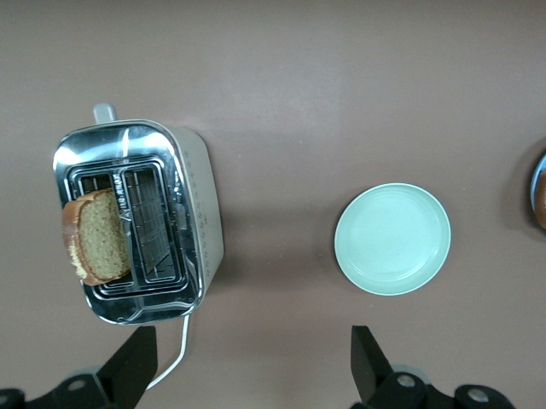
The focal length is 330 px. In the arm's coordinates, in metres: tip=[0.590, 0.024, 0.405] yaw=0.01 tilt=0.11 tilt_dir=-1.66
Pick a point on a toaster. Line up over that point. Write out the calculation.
Toaster: at (156, 168)
Going straight down, the gripper lands at: (272, 196)
Error right in the image ≈ -0.128 m
Error up in the image ≈ 0.066 m
Image right, in the arm's axes = (cos(yaw), sin(yaw)) = (cos(0.01), sin(0.01)) = (1.000, 0.010)
Image up, in the arm's axes = (-sin(yaw), cos(yaw)) = (-0.010, 1.000)
Move = error right * image right + error up * image up = -0.128 * (1.000, 0.010) + 0.066 * (-0.010, 1.000) = (-0.129, 0.065) m
New position = tip + move = (0.590, 0.024) + (-0.129, 0.065) = (0.461, 0.089) m
Length of the move = sqrt((-0.129)^2 + 0.065^2) = 0.144 m
Already lined up (within 0.02 m)? 0.144 >= 0.02, so no
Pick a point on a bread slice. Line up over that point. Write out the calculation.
Bread slice: at (94, 238)
Going straight down, the gripper lands at: (272, 196)
Error right in the image ≈ -0.198 m
Error up in the image ≈ -0.008 m
Image right, in the arm's axes = (cos(yaw), sin(yaw)) = (cos(0.01), sin(0.01)) = (1.000, 0.010)
Image up, in the arm's axes = (-sin(yaw), cos(yaw)) = (-0.010, 1.000)
Move = error right * image right + error up * image up = -0.198 * (1.000, 0.010) + (-0.008) * (-0.010, 1.000) = (-0.198, -0.010) m
New position = tip + move = (0.590, 0.024) + (-0.198, -0.010) = (0.392, 0.014) m
Length of the move = sqrt((-0.198)^2 + (-0.010)^2) = 0.198 m
Already lined up (within 0.02 m)? 0.198 >= 0.02, so no
